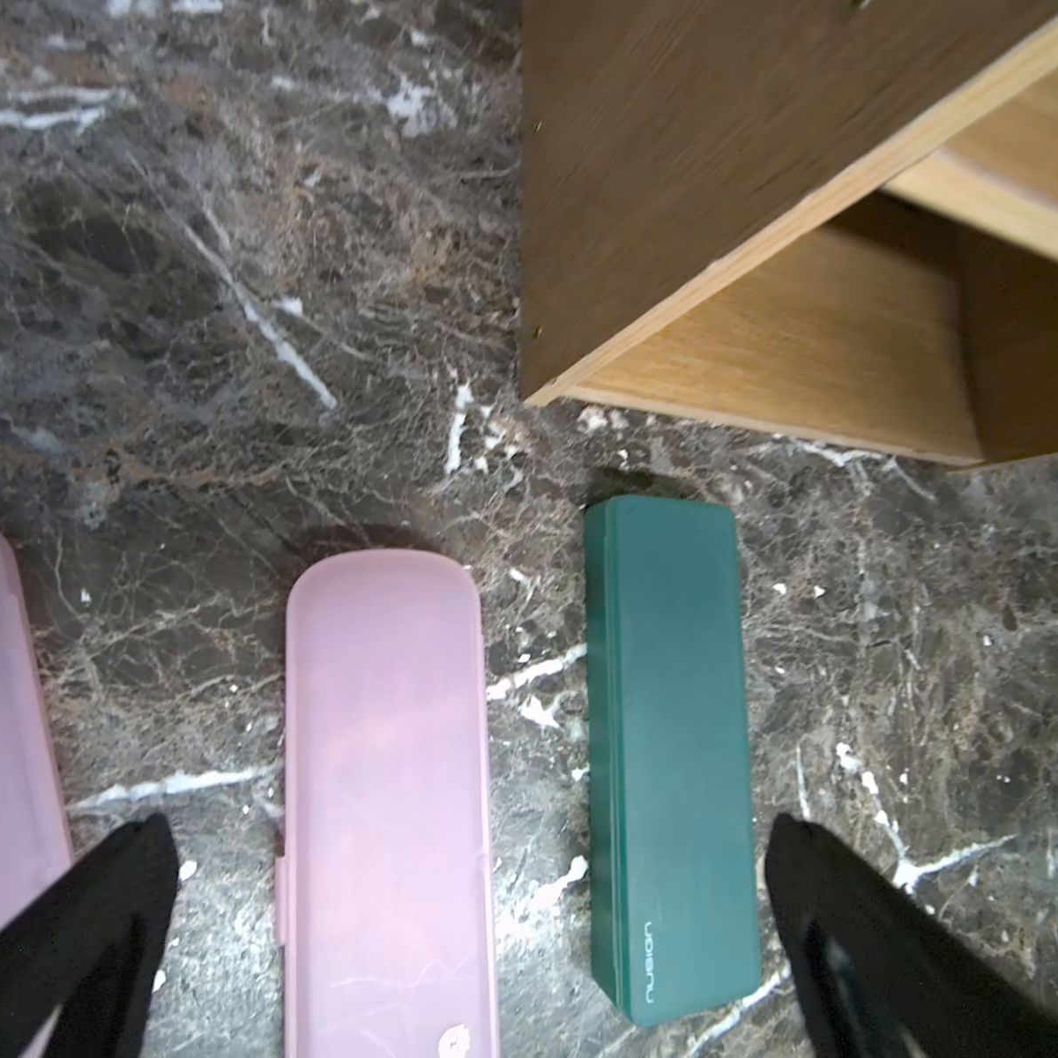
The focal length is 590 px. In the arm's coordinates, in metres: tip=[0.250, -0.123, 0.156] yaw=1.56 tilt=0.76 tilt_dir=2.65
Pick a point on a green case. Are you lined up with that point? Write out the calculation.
Green case: pixel (675, 927)
Spot straight below the gripper: (341, 734)
Gap right in the image ≈ 0.133 m
Gap up in the image ≈ -0.077 m
Image right, in the arm's axes = (cos(yaw), sin(yaw)) = (cos(1.56), sin(1.56)) = (0.011, 1.000)
Image up, in the arm's axes = (-sin(yaw), cos(yaw)) = (-1.000, 0.011)
Move = gap right * image right + gap up * image up = 0.133 * (0.011, 1.000) + (-0.077) * (-1.000, 0.011) = (0.078, 0.132) m
Goal = tip + move = (0.250, -0.123) + (0.078, 0.132) = (0.328, 0.009) m
Length of the move = sqrt(0.078^2 + 0.132^2) = 0.153 m
Lined up (within 0.02 m)? 0.153 >= 0.02, so no
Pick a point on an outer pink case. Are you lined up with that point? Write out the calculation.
Outer pink case: pixel (382, 883)
Spot straight below the gripper: (341, 734)
Gap right in the image ≈ 0.017 m
Gap up in the image ≈ -0.048 m
Image right, in the arm's axes = (cos(yaw), sin(yaw)) = (cos(1.56), sin(1.56)) = (0.011, 1.000)
Image up, in the arm's axes = (-sin(yaw), cos(yaw)) = (-1.000, 0.011)
Move = gap right * image right + gap up * image up = 0.017 * (0.011, 1.000) + (-0.048) * (-1.000, 0.011) = (0.048, 0.016) m
Goal = tip + move = (0.250, -0.123) + (0.048, 0.016) = (0.298, -0.107) m
Length of the move = sqrt(0.048^2 + 0.016^2) = 0.051 m
Lined up (within 0.02 m)? 0.051 >= 0.02, so no
